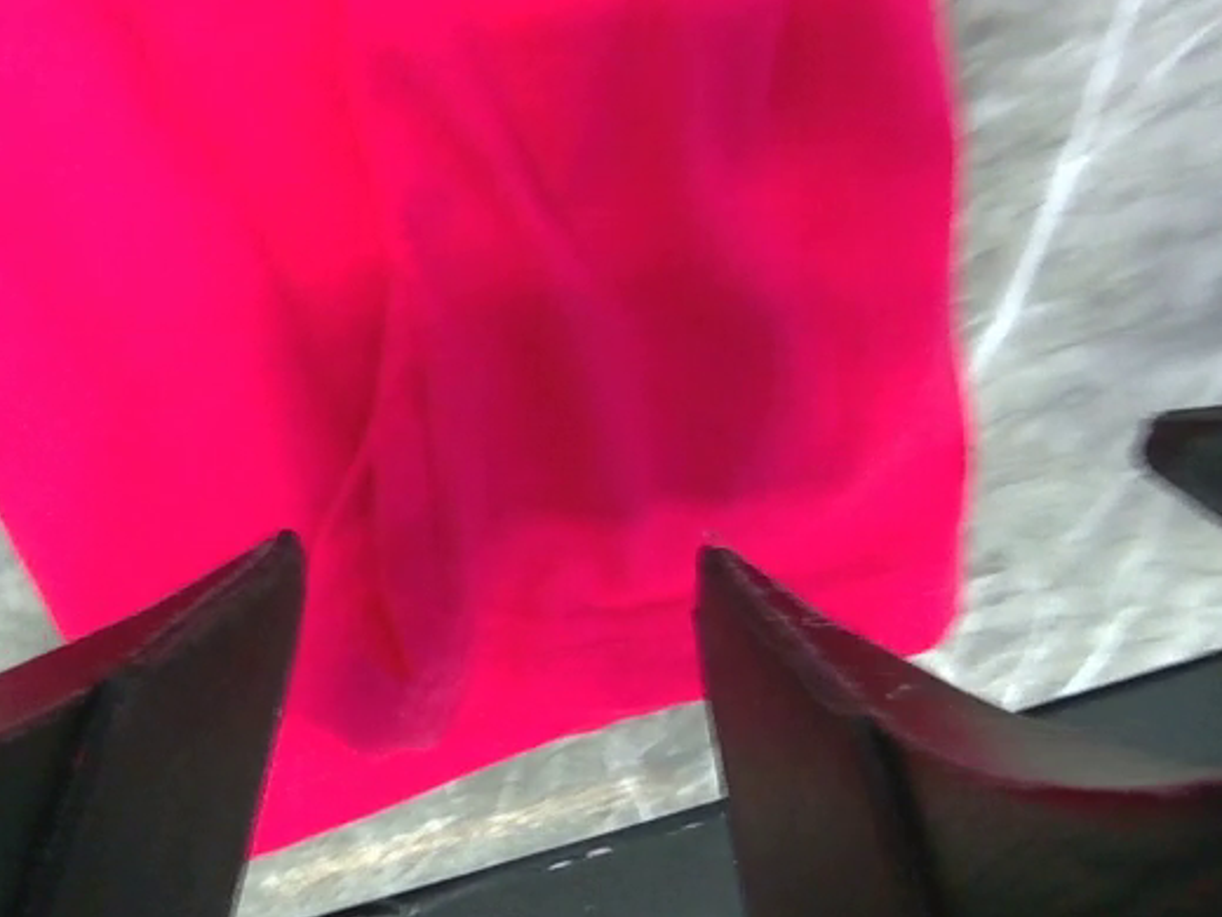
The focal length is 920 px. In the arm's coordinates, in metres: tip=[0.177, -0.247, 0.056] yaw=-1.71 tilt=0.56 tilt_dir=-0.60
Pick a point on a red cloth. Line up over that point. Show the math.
Red cloth: pixel (471, 233)
Going straight down, the gripper lands at: (452, 469)
Offset right in the image ≈ 0.005 m
Offset up in the image ≈ 0.046 m
Image right, in the arm's axes = (cos(yaw), sin(yaw)) = (cos(-1.71), sin(-1.71)) = (-0.139, -0.990)
Image up, in the arm's axes = (-sin(yaw), cos(yaw)) = (0.990, -0.139)
Move = offset right × image right + offset up × image up = 0.005 × (-0.139, -0.990) + 0.046 × (0.990, -0.139) = (0.045, -0.011) m
Goal = tip + move = (0.177, -0.247) + (0.045, -0.011) = (0.222, -0.258) m
Distance to move = √(0.045² + (-0.011)²) = 0.046 m
Already lined up (within 0.02 m)? 0.046 ≥ 0.02, so no
